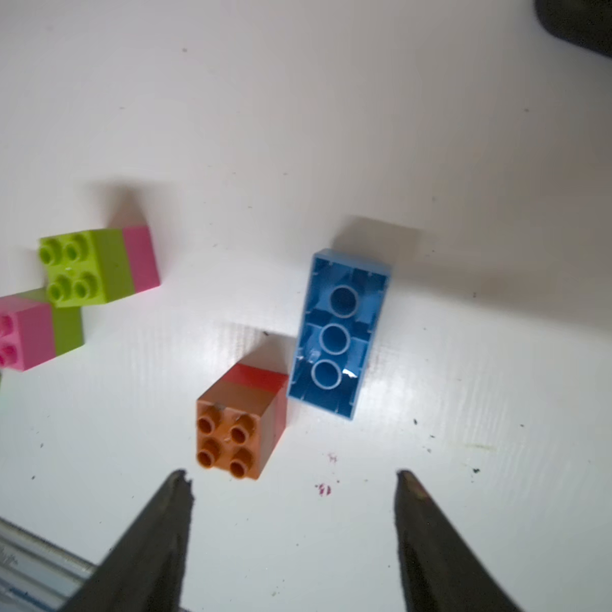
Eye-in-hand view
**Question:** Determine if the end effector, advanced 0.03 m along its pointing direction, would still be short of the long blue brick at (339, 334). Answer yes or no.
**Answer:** yes

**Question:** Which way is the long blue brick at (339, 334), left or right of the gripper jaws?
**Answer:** right

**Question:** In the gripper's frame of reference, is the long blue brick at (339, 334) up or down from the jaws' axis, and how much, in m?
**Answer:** 0.014 m up

